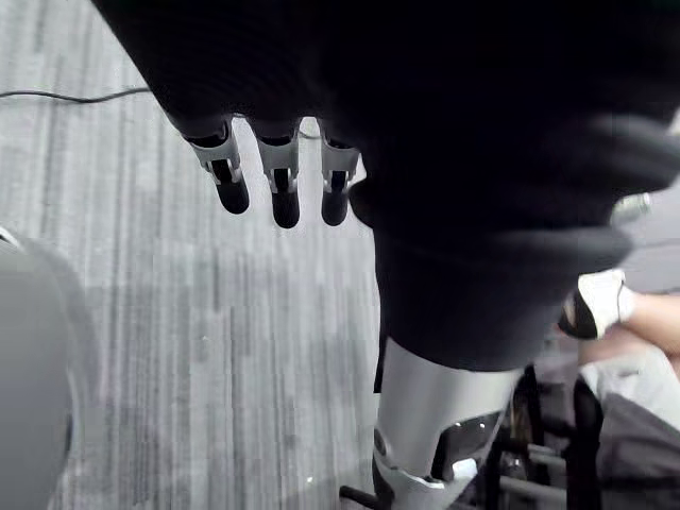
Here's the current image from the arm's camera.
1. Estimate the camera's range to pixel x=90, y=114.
Approx. 54.4 cm
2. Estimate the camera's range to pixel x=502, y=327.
Approx. 7.7 cm
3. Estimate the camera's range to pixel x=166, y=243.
Approx. 58.8 cm
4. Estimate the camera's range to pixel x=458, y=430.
Approx. 10.4 cm
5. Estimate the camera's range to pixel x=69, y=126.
Approx. 52.4 cm
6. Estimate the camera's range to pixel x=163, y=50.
Approx. 6.1 cm
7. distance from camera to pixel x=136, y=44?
Approx. 6.2 cm
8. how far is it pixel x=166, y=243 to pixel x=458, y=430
Approx. 61.8 cm
